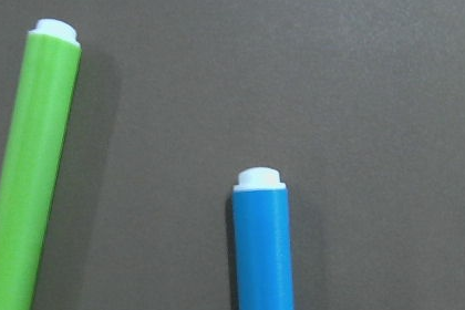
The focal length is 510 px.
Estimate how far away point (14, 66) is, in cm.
15.9
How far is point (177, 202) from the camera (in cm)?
15.5
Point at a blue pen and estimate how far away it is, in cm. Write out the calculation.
Location: (260, 197)
Endpoints: (239, 306), (292, 303)
Size in pixels = √((292 - 239)² + (306 - 303)²) = 53 px
Real size ≈ 1.5 cm
Distance = focal length · real size / size in pixels = 510 · 1.5 / 53 = 14.4 cm
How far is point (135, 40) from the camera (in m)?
0.16
